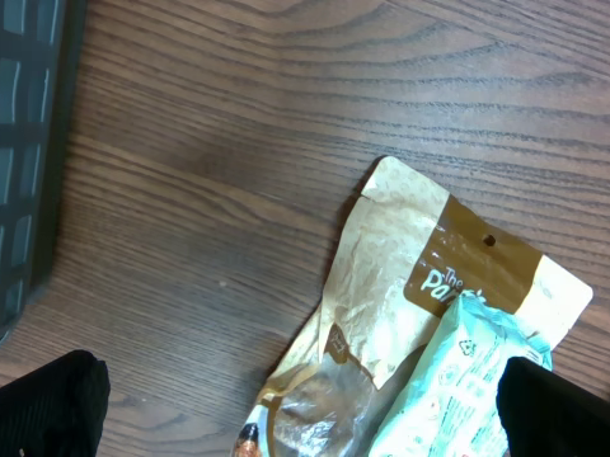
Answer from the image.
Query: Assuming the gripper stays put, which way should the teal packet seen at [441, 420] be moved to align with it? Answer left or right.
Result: Left.
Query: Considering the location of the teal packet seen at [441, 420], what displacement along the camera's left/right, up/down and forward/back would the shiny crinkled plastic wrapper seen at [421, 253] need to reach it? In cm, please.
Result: Right: 0.9 cm / down: 8.7 cm / back: 0.5 cm.
